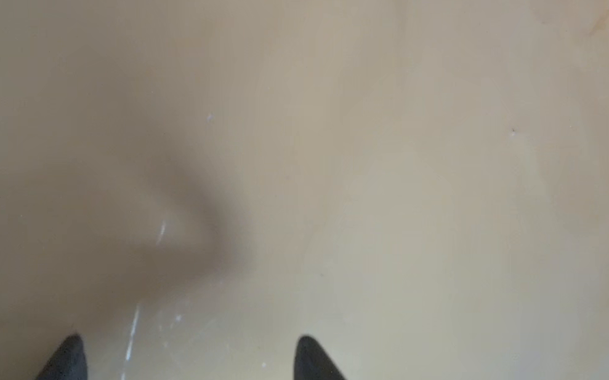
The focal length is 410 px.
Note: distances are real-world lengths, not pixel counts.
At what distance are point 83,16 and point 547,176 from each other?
0.191 meters

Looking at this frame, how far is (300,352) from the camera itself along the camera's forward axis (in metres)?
0.099

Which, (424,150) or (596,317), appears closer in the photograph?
(424,150)

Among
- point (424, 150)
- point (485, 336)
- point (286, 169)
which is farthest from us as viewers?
point (485, 336)

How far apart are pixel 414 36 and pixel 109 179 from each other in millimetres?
103

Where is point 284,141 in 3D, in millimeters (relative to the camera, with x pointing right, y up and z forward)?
(-6, 13, 117)

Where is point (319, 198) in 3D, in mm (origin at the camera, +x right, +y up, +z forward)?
(3, -2, 129)

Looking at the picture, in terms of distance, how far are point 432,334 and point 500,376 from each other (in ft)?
0.174

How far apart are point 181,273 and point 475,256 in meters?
0.120

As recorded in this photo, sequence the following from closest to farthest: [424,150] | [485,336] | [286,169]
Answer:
[286,169] → [424,150] → [485,336]

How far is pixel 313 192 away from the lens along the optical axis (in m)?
0.126

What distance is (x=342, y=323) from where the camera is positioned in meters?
0.145

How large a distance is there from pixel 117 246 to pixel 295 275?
5.4 centimetres

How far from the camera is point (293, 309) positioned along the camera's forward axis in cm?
13.1

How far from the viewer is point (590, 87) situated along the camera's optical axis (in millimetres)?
212

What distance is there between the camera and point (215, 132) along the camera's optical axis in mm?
103

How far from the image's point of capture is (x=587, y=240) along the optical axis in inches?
9.22

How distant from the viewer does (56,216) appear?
8.2 cm

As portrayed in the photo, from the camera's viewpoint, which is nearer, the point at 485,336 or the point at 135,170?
the point at 135,170

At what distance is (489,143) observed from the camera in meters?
0.174

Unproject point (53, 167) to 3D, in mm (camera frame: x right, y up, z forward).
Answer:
(-53, 4, 79)

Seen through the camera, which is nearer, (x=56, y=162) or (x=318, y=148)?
(x=56, y=162)

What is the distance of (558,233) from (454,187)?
77mm
